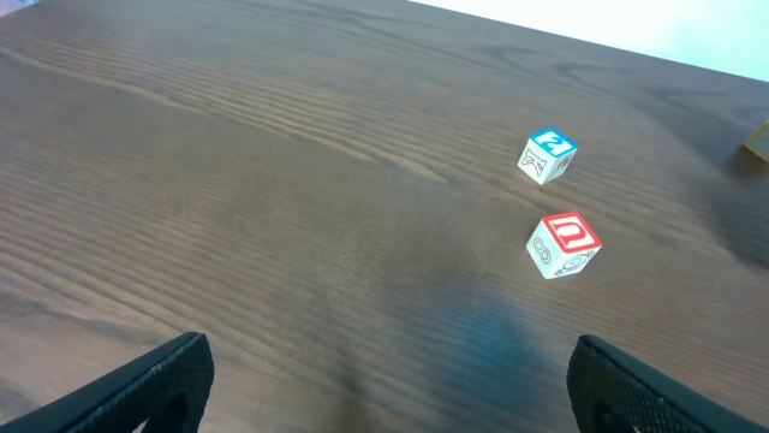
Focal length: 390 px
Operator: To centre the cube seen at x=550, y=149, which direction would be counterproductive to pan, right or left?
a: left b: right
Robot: a
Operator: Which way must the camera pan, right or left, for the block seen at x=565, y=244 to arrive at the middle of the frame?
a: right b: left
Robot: a
